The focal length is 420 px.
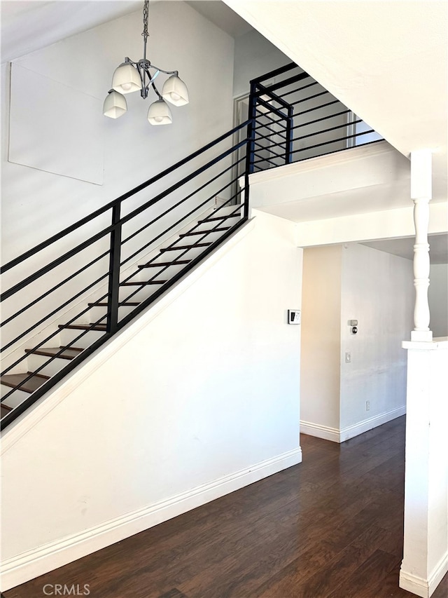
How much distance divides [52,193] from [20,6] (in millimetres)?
1985

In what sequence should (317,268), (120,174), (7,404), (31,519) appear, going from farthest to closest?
1. (317,268)
2. (120,174)
3. (7,404)
4. (31,519)

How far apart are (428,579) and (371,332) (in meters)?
3.76

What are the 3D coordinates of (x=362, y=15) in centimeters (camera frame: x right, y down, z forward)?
(45, -92, 136)

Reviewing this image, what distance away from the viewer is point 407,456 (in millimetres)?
2508

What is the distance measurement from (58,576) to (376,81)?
302 centimetres

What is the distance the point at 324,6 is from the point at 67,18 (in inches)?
85.7

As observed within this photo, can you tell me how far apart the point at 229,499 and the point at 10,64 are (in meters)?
4.08

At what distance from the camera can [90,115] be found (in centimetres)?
417

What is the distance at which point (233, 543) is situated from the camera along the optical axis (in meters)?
2.79

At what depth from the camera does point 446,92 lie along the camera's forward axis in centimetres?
187

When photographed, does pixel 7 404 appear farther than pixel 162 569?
Yes

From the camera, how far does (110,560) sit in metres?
2.55

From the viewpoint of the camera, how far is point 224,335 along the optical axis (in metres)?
3.60

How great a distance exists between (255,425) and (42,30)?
349 centimetres

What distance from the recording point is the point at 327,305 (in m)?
5.35

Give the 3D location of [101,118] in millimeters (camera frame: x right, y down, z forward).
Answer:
(-1248, -1845, 4281)

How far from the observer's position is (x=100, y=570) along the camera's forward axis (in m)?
2.45

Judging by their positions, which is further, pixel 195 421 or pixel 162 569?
pixel 195 421

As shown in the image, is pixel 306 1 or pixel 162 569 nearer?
pixel 306 1

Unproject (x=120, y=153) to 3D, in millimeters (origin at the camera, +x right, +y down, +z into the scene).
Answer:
(-1111, -1556, 4477)

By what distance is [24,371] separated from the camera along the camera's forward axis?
11.7 feet

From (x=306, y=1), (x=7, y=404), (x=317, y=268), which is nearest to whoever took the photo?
(x=306, y=1)
